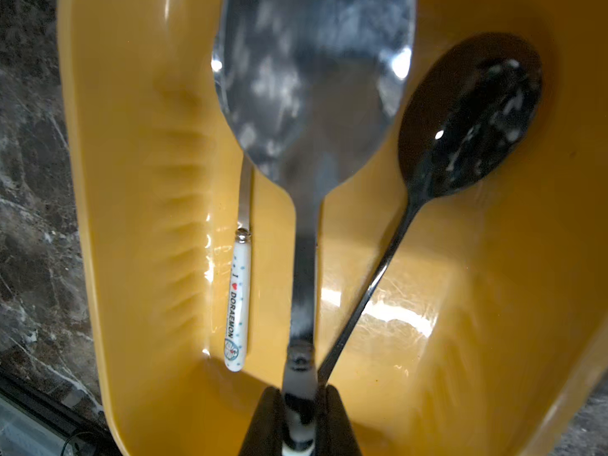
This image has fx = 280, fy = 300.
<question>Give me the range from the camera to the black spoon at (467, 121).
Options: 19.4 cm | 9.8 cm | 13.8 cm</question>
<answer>9.8 cm</answer>
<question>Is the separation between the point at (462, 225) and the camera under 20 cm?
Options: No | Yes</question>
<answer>Yes</answer>
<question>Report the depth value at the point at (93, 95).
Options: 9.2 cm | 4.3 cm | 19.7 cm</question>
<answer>9.2 cm</answer>
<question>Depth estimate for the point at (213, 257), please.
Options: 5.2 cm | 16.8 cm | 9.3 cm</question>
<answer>16.8 cm</answer>
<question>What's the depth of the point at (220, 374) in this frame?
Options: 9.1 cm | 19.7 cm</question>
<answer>19.7 cm</answer>
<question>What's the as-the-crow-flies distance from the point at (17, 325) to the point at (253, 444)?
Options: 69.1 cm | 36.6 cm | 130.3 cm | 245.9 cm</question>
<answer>36.6 cm</answer>
